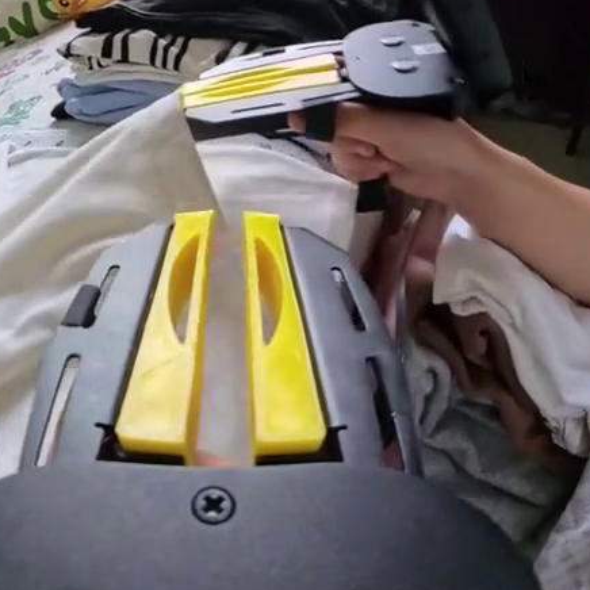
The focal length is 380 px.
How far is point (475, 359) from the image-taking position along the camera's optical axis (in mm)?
350

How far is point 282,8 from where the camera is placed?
1.283ft

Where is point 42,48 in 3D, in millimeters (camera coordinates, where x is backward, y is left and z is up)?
(-874, 819, 787)

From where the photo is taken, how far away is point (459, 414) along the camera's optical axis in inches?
17.45

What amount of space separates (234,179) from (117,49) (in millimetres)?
293

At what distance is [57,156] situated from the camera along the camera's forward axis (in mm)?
396

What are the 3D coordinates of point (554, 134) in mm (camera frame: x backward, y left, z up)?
(-1143, -969, 508)

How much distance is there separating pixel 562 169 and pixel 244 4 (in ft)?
3.770

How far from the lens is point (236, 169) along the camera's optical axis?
32.6 cm

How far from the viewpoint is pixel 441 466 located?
1.443ft

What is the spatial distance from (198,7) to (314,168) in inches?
11.11

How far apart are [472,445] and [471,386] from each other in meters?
0.134

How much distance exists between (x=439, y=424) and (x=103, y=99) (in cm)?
61.8

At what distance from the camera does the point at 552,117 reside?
1.152m

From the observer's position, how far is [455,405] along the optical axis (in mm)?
440

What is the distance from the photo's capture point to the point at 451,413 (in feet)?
1.449

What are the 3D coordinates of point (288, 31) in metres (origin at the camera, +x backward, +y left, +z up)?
(-0.381, -0.004, 0.309)

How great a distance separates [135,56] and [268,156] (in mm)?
259
